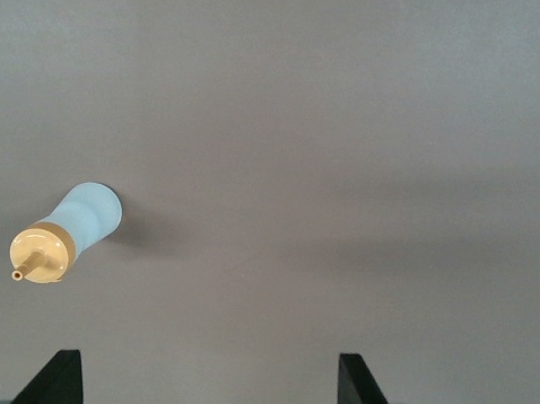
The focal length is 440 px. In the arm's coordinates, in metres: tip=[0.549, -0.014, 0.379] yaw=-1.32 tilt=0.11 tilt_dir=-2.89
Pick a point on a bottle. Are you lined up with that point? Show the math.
Bottle: pixel (44, 249)
Going straight down, the gripper lands at: (229, 181)
Offset right in the image ≈ -0.161 m
Offset up in the image ≈ -0.030 m
Image right, in the arm's axes = (cos(yaw), sin(yaw)) = (cos(-1.32), sin(-1.32)) = (0.248, -0.969)
Image up, in the arm's axes = (-sin(yaw), cos(yaw)) = (0.969, 0.248)
Move = offset right × image right + offset up × image up = -0.161 × (0.248, -0.969) + (-0.030) × (0.969, 0.248) = (-0.069, 0.149) m
New position = tip + move = (0.549, -0.014) + (-0.069, 0.149) = (0.480, 0.135) m
Distance to move = √((-0.069)² + 0.149²) = 0.164 m
Lined up (within 0.02 m)? 0.164 ≥ 0.02, so no
